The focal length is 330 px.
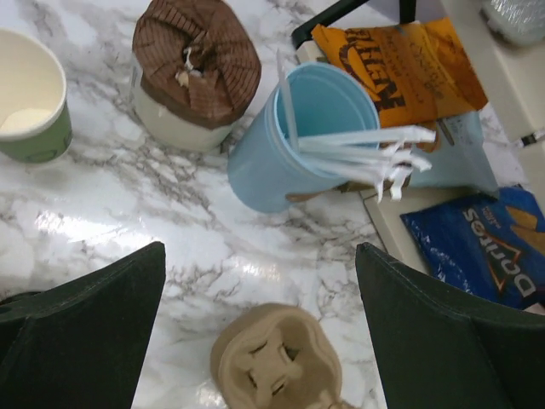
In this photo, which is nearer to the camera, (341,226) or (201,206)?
(201,206)

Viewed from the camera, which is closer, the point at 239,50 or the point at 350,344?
the point at 239,50

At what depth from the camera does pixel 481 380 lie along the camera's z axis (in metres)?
0.062

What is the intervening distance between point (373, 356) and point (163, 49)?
16.61 inches

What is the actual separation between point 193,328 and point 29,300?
11.55 inches

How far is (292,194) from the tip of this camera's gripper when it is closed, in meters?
0.187

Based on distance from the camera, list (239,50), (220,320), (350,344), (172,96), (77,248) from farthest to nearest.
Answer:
(350,344) > (220,320) > (77,248) > (239,50) > (172,96)

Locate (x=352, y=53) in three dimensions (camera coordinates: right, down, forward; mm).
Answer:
(99, -198, 423)

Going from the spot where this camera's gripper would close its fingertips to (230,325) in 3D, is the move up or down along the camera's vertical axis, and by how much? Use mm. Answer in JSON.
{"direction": "down", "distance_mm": 94}

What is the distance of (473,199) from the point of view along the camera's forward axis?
1.617 feet

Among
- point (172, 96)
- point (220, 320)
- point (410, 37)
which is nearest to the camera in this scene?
point (172, 96)

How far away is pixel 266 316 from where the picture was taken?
0.981 feet

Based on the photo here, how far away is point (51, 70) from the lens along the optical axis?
0.878ft

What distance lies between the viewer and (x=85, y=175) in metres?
0.349

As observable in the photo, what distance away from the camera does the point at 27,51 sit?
263 millimetres

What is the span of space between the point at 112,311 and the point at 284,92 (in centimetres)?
22.3

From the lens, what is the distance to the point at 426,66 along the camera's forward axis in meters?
0.496

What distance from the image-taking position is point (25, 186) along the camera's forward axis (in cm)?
32.8

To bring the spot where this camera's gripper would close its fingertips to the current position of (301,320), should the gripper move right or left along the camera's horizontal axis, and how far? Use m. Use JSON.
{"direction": "right", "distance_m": 0.031}

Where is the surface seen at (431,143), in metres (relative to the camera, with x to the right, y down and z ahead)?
(0.226, -0.094, 0.478)

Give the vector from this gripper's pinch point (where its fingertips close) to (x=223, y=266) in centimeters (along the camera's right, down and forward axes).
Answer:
(-5.2, 4.7, 23.4)

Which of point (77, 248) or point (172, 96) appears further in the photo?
point (77, 248)

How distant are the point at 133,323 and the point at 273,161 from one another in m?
0.204

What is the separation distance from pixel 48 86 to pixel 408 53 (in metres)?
0.451

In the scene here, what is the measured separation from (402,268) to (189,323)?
30.0 cm

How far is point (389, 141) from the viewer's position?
0.278m

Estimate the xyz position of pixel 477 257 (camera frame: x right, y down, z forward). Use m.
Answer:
(0.278, 0.067, 0.453)
